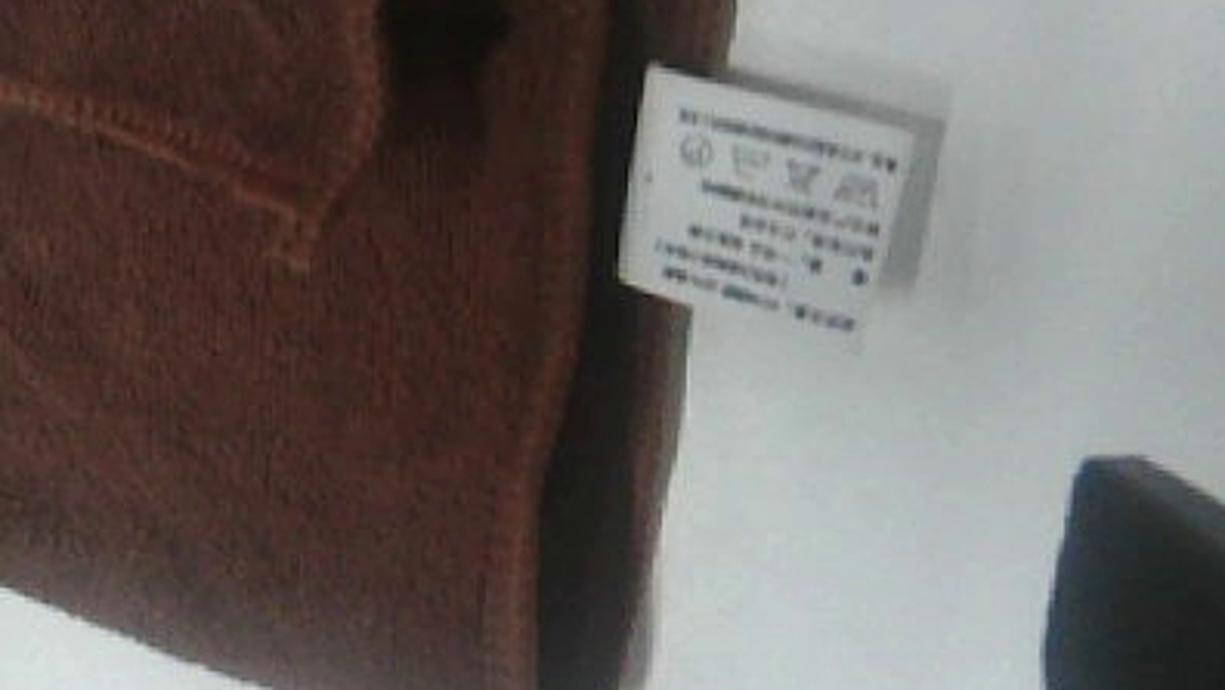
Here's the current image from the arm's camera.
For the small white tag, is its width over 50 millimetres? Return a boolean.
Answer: False
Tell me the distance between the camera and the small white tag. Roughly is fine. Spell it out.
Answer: One hundred seventy-two millimetres
